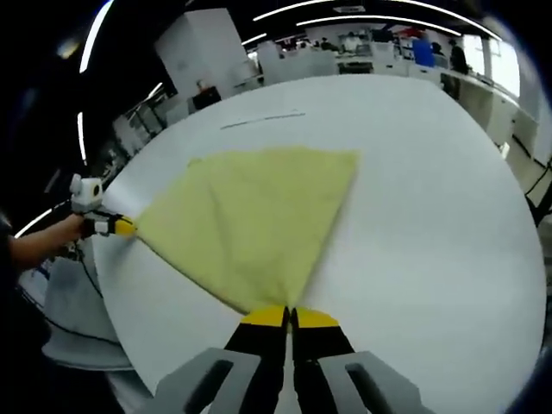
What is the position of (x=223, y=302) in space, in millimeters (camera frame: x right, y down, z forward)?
(-57, 72, 147)

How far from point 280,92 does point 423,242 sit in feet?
2.48

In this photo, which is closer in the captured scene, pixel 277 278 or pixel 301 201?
pixel 277 278

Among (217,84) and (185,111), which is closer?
(185,111)

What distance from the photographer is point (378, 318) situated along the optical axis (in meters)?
0.11

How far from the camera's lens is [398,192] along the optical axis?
0.553ft

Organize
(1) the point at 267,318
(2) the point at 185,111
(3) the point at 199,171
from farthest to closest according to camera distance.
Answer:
(2) the point at 185,111
(3) the point at 199,171
(1) the point at 267,318

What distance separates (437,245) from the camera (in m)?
0.12

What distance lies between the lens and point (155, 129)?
3.82 metres

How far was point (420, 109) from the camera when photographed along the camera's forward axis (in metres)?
0.28

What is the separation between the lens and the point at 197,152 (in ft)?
1.41

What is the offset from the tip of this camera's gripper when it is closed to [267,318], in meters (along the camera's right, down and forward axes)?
(-0.022, 0.000, -0.034)

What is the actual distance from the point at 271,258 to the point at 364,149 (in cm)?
19.7

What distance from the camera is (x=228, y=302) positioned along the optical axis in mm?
144

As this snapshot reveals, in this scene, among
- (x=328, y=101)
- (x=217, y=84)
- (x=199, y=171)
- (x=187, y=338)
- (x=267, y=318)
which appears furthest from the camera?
(x=217, y=84)

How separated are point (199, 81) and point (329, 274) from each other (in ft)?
10.26

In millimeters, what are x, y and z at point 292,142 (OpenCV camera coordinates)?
(10, -136, 292)

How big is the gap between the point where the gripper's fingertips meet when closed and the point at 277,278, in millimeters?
25

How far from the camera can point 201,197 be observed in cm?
24.9

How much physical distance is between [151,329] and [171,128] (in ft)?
5.54

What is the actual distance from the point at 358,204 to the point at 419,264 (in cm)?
8.5

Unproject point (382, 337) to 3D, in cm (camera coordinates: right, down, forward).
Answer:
(6.7, 8.2, 9.7)

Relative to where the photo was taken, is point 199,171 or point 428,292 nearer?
point 428,292

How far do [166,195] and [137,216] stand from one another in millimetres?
112

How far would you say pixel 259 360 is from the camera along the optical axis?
0.05 metres

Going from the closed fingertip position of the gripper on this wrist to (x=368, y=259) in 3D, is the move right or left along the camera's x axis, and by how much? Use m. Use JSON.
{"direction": "right", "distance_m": 0.056}

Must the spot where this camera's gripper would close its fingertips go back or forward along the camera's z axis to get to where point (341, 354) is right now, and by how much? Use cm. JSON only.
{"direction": "back", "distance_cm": 6.9}
